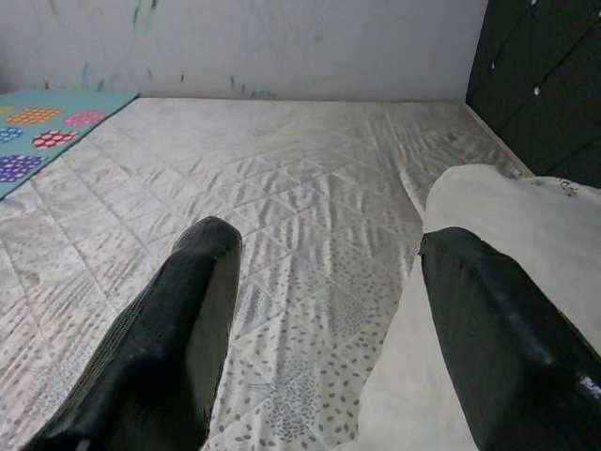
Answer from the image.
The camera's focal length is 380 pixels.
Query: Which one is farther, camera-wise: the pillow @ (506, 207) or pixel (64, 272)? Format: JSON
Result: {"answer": "pixel (64, 272)"}
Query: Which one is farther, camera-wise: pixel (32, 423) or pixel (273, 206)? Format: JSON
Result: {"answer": "pixel (273, 206)"}
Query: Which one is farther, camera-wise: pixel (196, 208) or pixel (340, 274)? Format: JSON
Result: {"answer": "pixel (196, 208)"}
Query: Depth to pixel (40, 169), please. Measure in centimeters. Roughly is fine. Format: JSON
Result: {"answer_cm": 99}
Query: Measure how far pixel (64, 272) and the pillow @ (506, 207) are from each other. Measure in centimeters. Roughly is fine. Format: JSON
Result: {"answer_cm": 74}
